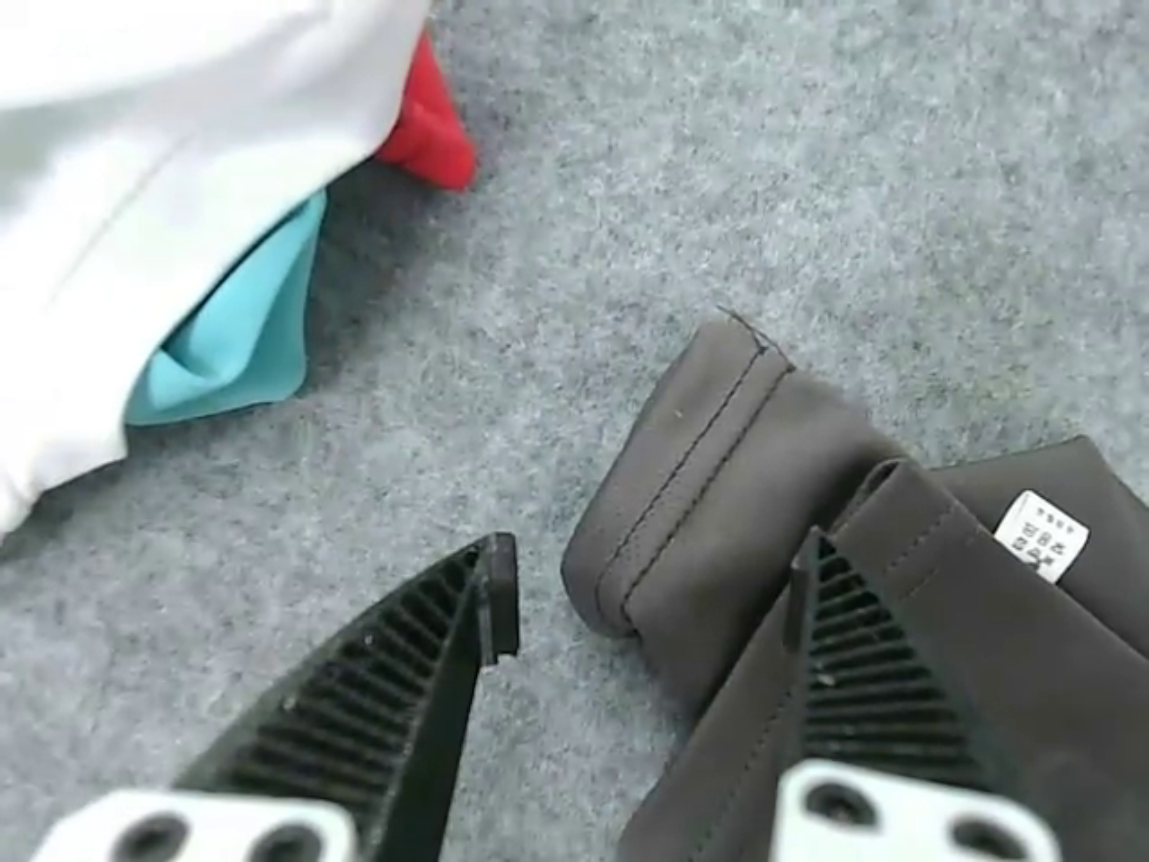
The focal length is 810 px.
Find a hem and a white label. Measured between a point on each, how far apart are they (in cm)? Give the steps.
Hem: pixel (693, 451), depth ≈ 15.6 cm
White label: pixel (1040, 534), depth ≈ 14.9 cm
Gap across the image ≈ 6.3 cm
Depth gap = 15.6 - 14.9 = 0.7 cm
Straight-line distance = √(gap across the image² + depth gap²) = √(6.3² + 0.7²) = 6.3 cm
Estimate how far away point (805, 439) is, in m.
0.148
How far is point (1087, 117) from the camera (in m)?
0.178
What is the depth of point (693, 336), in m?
0.167
